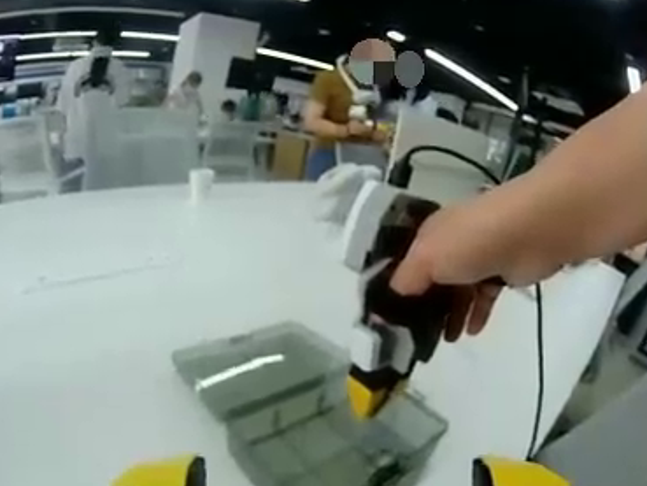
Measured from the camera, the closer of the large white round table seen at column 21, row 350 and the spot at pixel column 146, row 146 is the large white round table seen at column 21, row 350.
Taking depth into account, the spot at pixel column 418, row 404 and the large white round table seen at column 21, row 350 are 0.453 m apart.
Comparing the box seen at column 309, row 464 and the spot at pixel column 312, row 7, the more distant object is the spot at pixel column 312, row 7.
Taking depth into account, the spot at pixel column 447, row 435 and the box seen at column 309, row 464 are 0.154 m apart.
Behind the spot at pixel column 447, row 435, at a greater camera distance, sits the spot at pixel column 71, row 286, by 0.141 m.
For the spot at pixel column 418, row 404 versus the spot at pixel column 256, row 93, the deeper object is the spot at pixel column 256, row 93.
